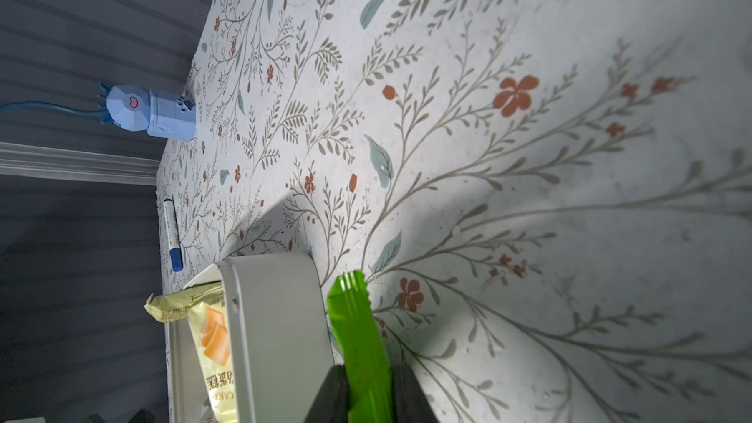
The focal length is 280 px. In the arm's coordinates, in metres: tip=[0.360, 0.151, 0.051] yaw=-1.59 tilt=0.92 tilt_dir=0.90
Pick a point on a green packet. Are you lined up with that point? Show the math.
Green packet: at (358, 329)
Going straight down, the gripper lands at: (444, 344)
Offset right in the picture ≈ -0.001 m
Offset up in the picture ≈ 0.017 m
Picture right, in the arm's axes = (cos(yaw), sin(yaw)) = (cos(-1.59), sin(-1.59)) = (-0.019, -1.000)
Picture up, in the arm's axes = (-sin(yaw), cos(yaw)) = (1.000, -0.019)
Move = offset right × picture right + offset up × picture up = -0.001 × (-0.019, -1.000) + 0.017 × (1.000, -0.019) = (0.017, 0.001) m
Goal = tip + move = (0.360, 0.151) + (0.017, 0.001) = (0.377, 0.152) m
Length of the move = √(0.017² + 0.001²) = 0.017 m
Lined up (within 0.02 m)? 0.017 < 0.02, so yes
